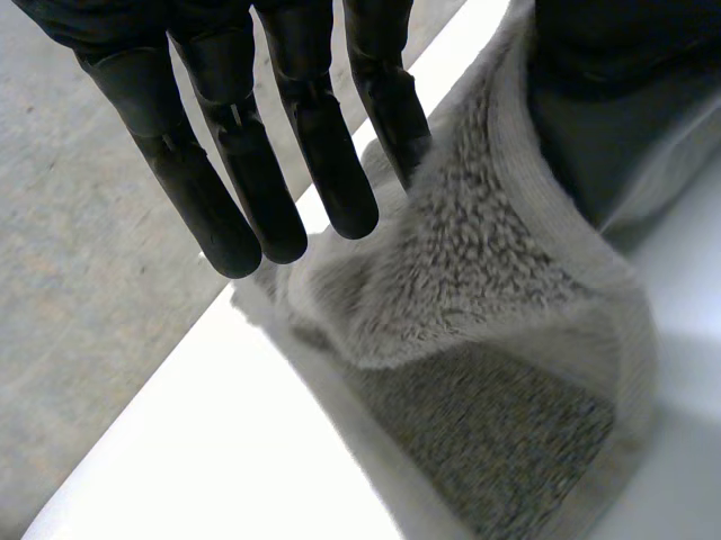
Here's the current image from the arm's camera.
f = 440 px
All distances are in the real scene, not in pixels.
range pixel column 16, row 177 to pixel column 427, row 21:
669 mm.
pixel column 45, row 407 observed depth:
555 mm.
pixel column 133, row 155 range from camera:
582 mm.
